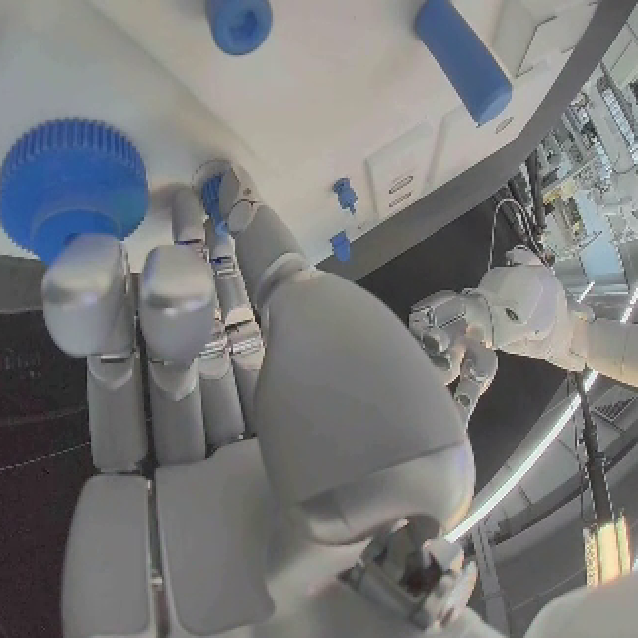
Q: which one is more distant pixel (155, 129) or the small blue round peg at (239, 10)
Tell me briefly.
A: My answer is pixel (155, 129).
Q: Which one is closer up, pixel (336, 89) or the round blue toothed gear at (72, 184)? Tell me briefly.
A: The round blue toothed gear at (72, 184) is nearer the lens.
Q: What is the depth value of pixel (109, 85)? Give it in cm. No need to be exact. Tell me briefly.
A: The camera is 5cm from pixel (109, 85).
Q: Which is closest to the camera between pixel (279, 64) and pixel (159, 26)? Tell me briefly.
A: It's pixel (159, 26).
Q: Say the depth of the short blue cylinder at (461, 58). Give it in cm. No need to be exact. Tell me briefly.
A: Roughly 6cm from the viewpoint.
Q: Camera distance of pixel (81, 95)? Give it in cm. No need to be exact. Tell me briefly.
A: Roughly 5cm from the viewpoint.
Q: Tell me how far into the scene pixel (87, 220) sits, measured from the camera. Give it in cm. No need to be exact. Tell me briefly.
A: 7cm.
